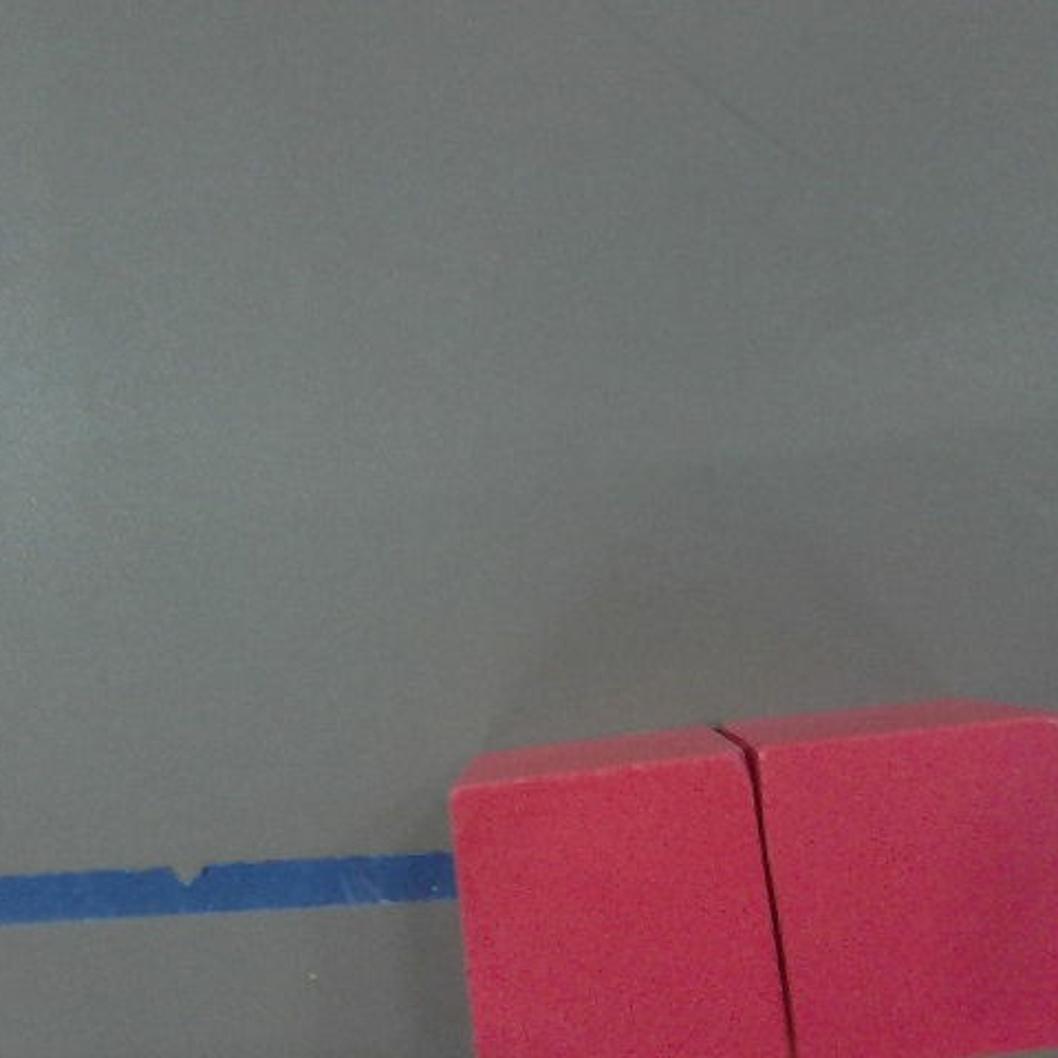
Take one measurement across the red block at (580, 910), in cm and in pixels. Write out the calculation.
Actual size ≈ 4.9 cm
Endpoints: (464, 923), (764, 890)
Size in pixels = √((764 − 464)² + (923 − 890)²) = 302 px
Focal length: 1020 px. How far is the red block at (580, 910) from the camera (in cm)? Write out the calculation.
Depth = focal length × actual size ÷ size in pixels = 1020 × 4.9 ÷ 302 = 16.5 cm
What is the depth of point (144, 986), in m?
0.214
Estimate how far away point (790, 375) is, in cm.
22.2
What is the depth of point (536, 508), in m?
0.221
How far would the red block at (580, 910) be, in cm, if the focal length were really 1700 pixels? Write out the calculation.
Depth = focal length × actual size ÷ size in pixels = 1700 × 4.9 ÷ 302 = 27.6 cm
